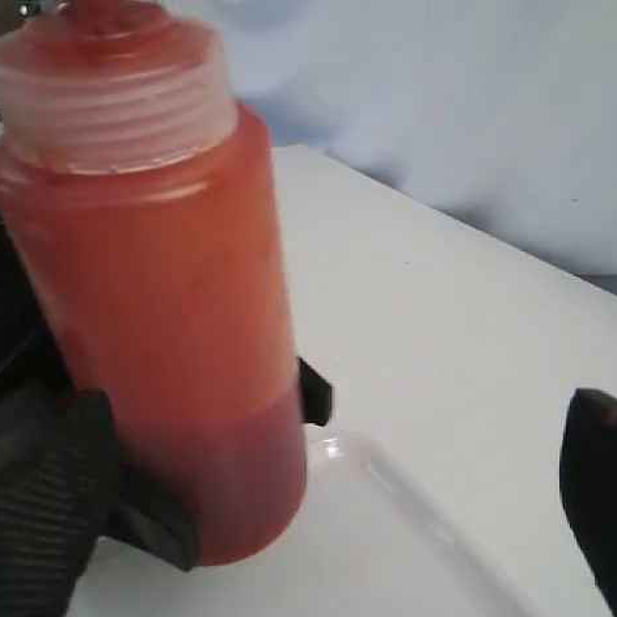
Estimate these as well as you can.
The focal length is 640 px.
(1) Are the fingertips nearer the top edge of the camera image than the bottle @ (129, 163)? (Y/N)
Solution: N
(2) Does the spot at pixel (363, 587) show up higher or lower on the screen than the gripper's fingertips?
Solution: lower
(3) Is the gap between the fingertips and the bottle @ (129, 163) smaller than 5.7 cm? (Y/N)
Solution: N
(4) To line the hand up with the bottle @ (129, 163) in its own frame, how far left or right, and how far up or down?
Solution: left 4.3 cm, up 5.0 cm
